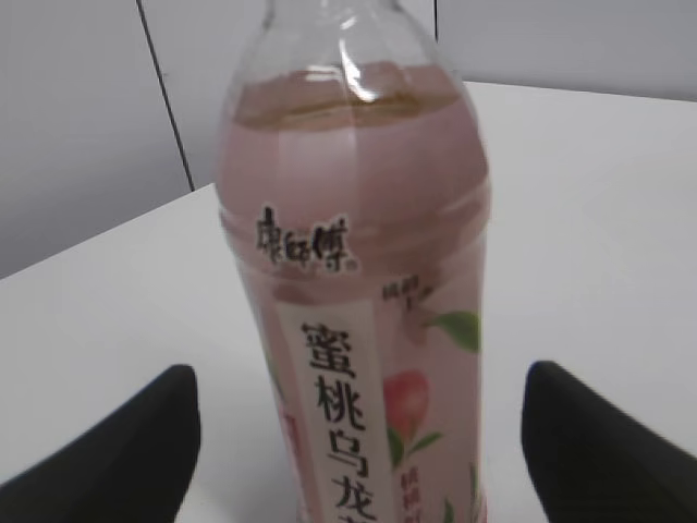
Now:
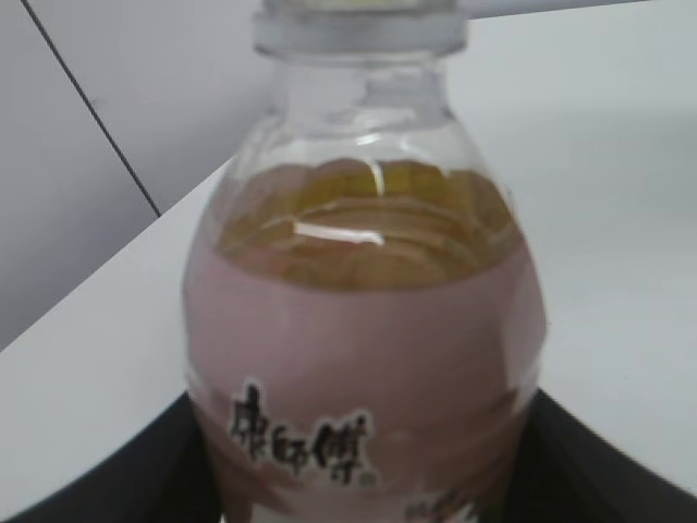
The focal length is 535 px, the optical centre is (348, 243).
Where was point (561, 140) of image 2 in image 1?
[573, 200]
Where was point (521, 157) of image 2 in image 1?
[533, 207]
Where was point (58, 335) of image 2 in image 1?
[70, 264]
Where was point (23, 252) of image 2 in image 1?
[56, 190]
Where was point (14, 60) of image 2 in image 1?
[100, 19]
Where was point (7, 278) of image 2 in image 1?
[34, 210]
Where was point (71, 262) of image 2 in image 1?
[96, 212]
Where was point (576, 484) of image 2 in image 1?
on the gripper
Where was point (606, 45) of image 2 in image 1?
[634, 133]
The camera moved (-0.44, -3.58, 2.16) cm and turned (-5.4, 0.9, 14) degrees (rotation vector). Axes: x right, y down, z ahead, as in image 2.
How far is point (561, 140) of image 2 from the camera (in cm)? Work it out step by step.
Same point in image 1: (573, 200)
Lens distortion: small
Without the rotation = (573, 200) rotated by (5.4, -0.9, -14) degrees = (544, 97)
Shift in y = 97 - 140 = -43 px
Pixels from centre = 97 - 243 = -146 px
Depth = (focal length · move down - pixels from centre · move ahead) / shift = (535 · (-3.58) - (-146) · 2.16) / (-43) = (-1915.3 - (-315.36)) / (-43) = -1599.94 / (-43) = 37.2 cm
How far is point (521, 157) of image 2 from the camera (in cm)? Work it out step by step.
Same point in image 1: (533, 207)
Lens distortion: small
Without the rotation = (533, 207) rotated by (5.4, -0.9, -14) degrees = (506, 113)
Shift in y = 113 - 157 = -44 px
Pixels from centre = 113 - 243 = -130 px
Depth = (focal length · move down - pixels from centre · move ahead) / shift = (535 · (-3.58) - (-130) · 2.16) / (-44) = (-1915.3 - (-280.8)) / (-44) = -1634.5 / (-44) = 37.1 cm
